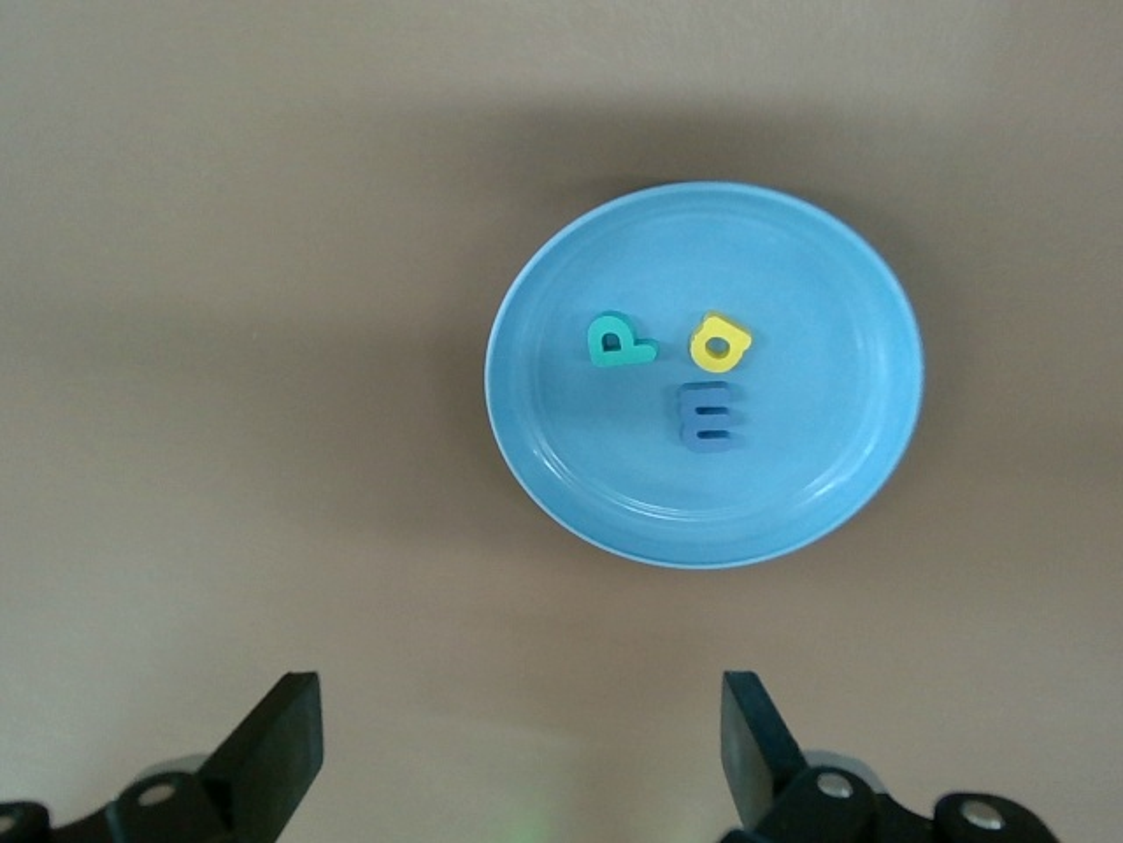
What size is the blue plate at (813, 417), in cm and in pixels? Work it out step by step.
Physical size ~ 19.5 cm
Edge pixels: (486, 374), (922, 374)
Apparent size = 922 - 486 = 436 px
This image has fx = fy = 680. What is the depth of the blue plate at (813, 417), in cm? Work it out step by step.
Distance from the camera = focal length * physical size / apparent size = 680 * 19.5 / 436 = 30.4 cm
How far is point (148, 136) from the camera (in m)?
0.312
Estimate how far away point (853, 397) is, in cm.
32.1
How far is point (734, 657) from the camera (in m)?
0.421
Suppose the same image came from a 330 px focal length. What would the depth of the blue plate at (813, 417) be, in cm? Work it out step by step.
Distance from the camera = focal length * physical size / apparent size = 330 * 19.5 / 436 = 14.8 cm
